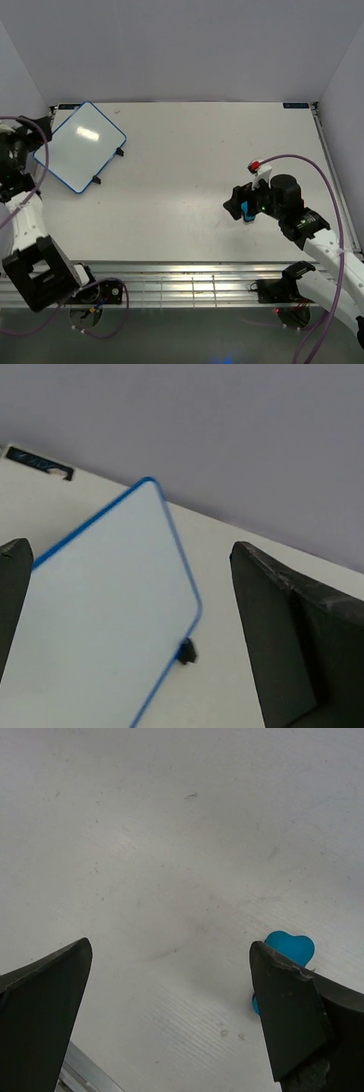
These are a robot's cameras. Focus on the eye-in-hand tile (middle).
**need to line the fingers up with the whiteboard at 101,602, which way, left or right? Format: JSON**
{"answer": "left"}

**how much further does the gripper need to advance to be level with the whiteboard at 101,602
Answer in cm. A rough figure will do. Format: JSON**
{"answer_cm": 7}

